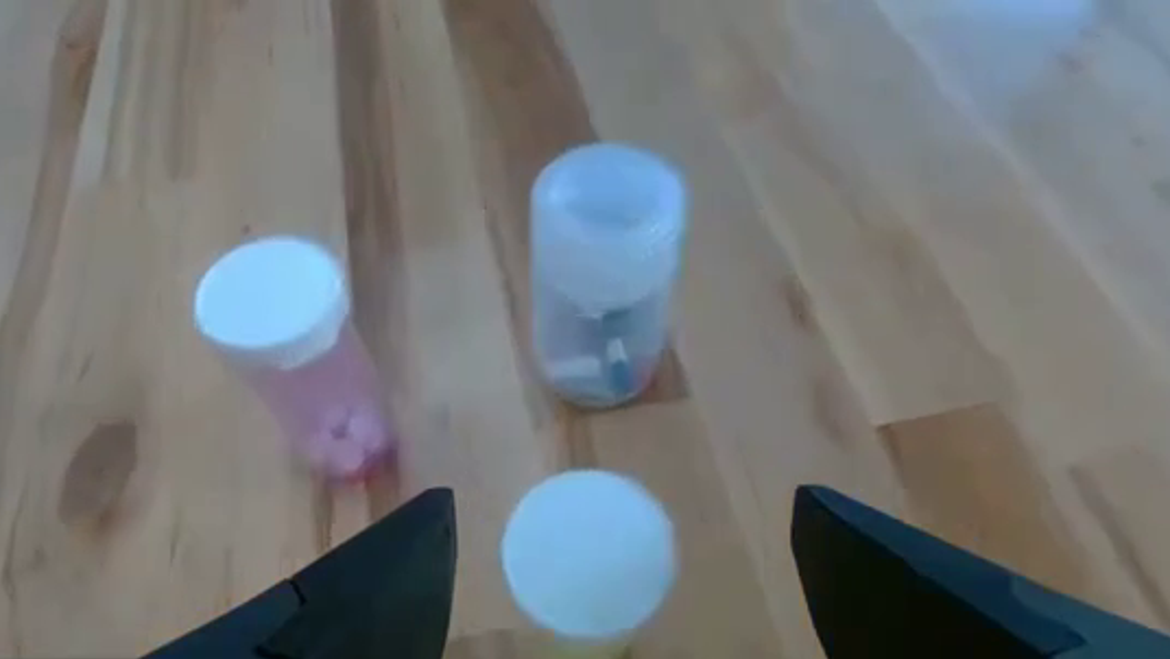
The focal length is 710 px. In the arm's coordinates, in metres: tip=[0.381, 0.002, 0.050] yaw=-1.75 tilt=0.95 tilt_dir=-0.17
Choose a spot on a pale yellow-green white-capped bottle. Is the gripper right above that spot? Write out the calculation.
Pale yellow-green white-capped bottle: at (586, 572)
Going straight down, the gripper lands at: (627, 577)
Offset right in the image ~ -0.008 m
Offset up in the image ~ 0.001 m
Image right, in the arm's axes = (cos(yaw), sin(yaw)) = (cos(-1.75), sin(-1.75)) = (-0.178, -0.984)
Image up, in the arm's axes = (-sin(yaw), cos(yaw)) = (0.984, -0.178)
Move = offset right * image right + offset up * image up = -0.008 * (-0.178, -0.984) + 0.001 * (0.984, -0.178) = (0.002, 0.008) m
Target = tip + move = (0.381, 0.002) + (0.002, 0.008) = (0.383, 0.010) m
Length of the move = sqrt(0.002**2 + 0.008**2) = 0.008 m
Lined up (within 0.02 m)? 0.008 < 0.02, so yes
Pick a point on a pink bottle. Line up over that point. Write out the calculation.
Pink bottle: at (291, 348)
Going straight down, the gripper lands at: (627, 577)
Offset right in the image ~ -0.059 m
Offset up in the image ~ 0.031 m
Image right, in the arm's axes = (cos(yaw), sin(yaw)) = (cos(-1.75), sin(-1.75)) = (-0.178, -0.984)
Image up, in the arm's axes = (-sin(yaw), cos(yaw)) = (0.984, -0.178)
Move = offset right * image right + offset up * image up = -0.059 * (-0.178, -0.984) + 0.031 * (0.984, -0.178) = (0.041, 0.053) m
Target = tip + move = (0.381, 0.002) + (0.041, 0.053) = (0.422, 0.055) m
Length of the move = sqrt(0.041**2 + 0.053**2) = 0.067 m
Already lined up (within 0.02 m)? 0.067 >= 0.02, so no
